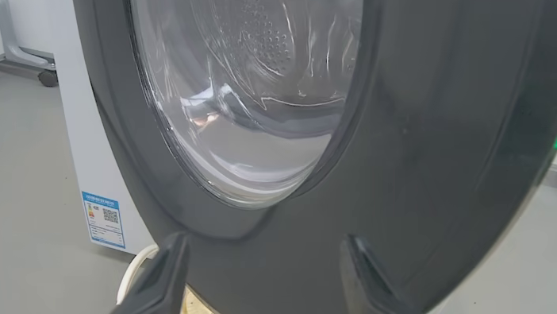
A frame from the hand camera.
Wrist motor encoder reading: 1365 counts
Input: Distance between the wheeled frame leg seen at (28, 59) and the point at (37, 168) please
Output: ~58.7cm
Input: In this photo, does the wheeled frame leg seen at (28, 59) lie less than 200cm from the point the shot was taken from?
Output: Yes
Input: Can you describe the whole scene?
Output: A front-loading laundry machine with a dark grey front and white side fills most of the view, and a shiny drum shows through its round glass door. It stands on a pale grey floor, with a pale rounded rim partly visible below it and a caster in the background. Two dark, blurry gripper fingers reach in from the bottom edge.
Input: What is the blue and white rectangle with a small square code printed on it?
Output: It is a label stuck on the white side of the machine.
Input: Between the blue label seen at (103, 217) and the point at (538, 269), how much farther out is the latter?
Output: ~18.7cm
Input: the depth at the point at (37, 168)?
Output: ~86.7cm
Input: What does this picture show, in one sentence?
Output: It shows a close, tilted view of a front-loading washing machine or dryer with a dark grey front and a round glass door.
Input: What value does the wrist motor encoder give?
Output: 1365 counts
